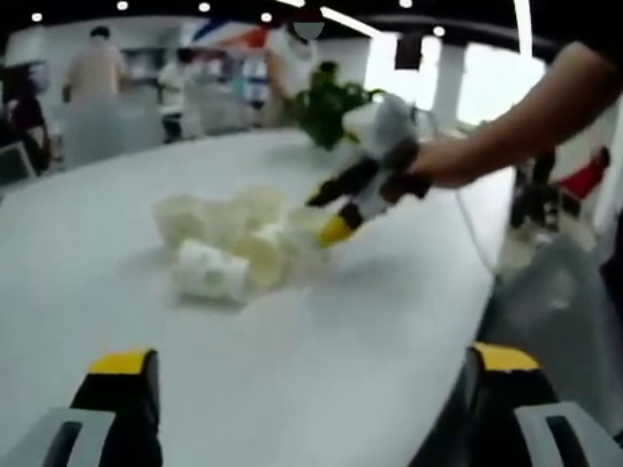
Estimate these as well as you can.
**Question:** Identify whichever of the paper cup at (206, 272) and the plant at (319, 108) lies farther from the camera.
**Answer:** The plant.

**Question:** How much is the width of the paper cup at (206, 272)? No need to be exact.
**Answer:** 6cm.

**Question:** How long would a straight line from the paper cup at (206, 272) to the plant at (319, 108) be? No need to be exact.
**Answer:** 68cm.

